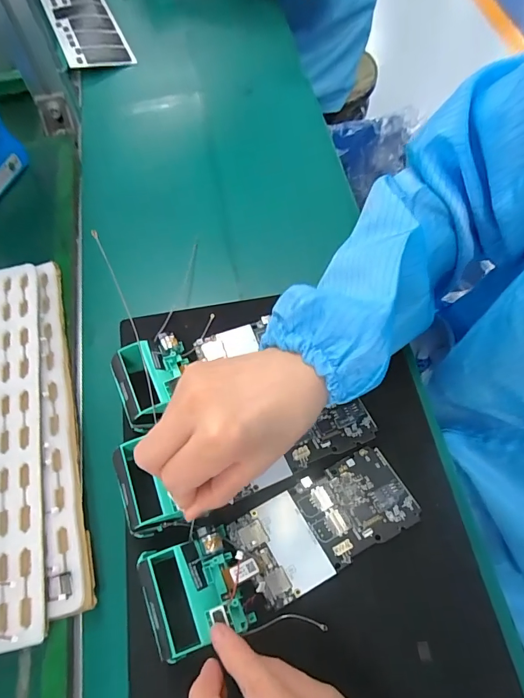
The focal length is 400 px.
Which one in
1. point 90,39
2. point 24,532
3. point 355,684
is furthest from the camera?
point 90,39

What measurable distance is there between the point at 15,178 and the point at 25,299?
0.634 feet

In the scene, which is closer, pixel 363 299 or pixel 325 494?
pixel 363 299

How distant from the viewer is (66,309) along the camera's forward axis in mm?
381

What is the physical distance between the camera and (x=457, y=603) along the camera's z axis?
244mm

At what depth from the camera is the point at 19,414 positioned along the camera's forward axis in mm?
306

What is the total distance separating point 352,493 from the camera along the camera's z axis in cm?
28.7

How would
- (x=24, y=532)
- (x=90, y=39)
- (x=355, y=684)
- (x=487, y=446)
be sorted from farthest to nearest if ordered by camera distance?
(x=90, y=39) → (x=487, y=446) → (x=24, y=532) → (x=355, y=684)

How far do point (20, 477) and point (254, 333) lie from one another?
22.0 centimetres

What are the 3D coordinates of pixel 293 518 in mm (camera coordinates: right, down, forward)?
(24, 129, 278)

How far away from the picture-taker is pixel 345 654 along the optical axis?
232mm

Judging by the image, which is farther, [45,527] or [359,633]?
[45,527]

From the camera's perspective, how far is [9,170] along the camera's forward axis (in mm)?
478

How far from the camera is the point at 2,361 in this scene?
0.333 m

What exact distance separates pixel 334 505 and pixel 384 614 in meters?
0.079

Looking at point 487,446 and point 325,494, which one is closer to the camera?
point 325,494

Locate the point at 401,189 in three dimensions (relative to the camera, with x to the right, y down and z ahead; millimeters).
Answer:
(98, -104, 308)

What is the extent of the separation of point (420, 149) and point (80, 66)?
525mm

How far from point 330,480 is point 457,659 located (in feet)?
0.459

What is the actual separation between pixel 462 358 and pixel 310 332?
150 millimetres

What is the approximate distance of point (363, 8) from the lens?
81.1cm

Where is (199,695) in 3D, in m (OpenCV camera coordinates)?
(-0.031, 0.176, 0.172)

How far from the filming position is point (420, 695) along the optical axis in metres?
0.219
